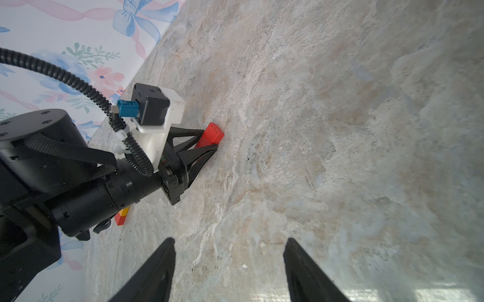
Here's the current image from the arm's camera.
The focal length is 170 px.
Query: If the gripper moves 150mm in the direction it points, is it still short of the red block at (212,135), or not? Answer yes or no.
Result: Yes
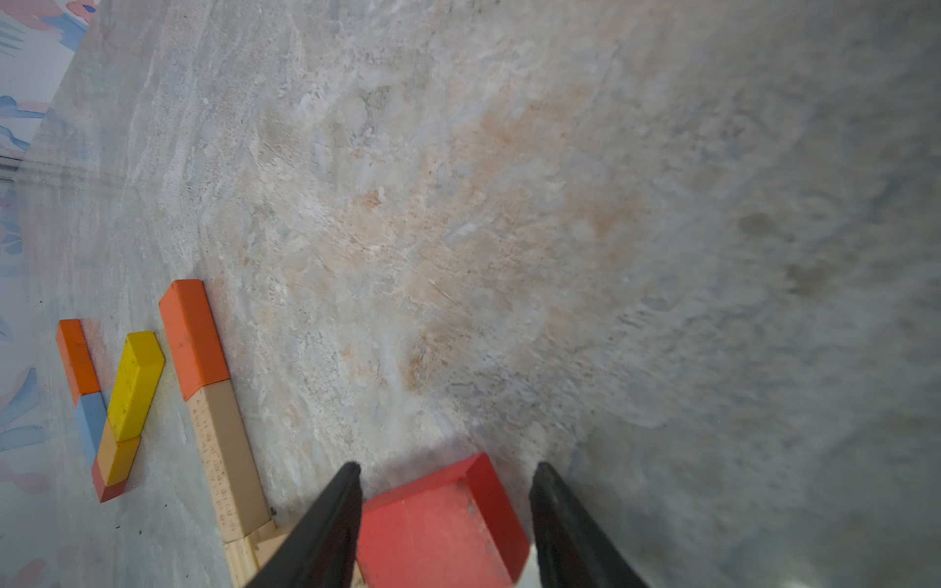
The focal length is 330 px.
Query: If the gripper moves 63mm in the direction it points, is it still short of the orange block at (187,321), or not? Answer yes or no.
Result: Yes
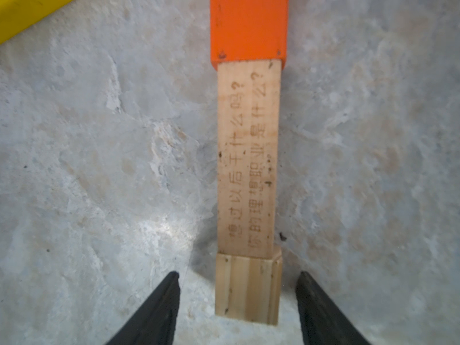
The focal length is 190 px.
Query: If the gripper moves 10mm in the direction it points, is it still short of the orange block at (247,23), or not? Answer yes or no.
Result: Yes
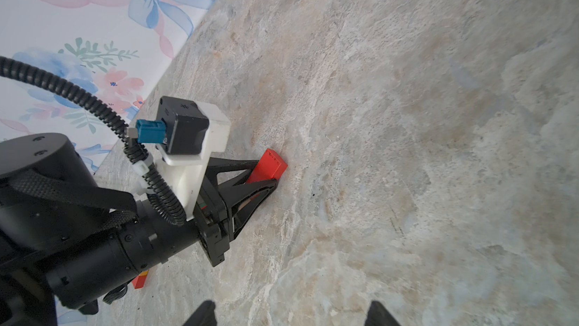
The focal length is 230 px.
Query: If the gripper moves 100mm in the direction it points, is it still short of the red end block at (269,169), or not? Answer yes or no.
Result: Yes
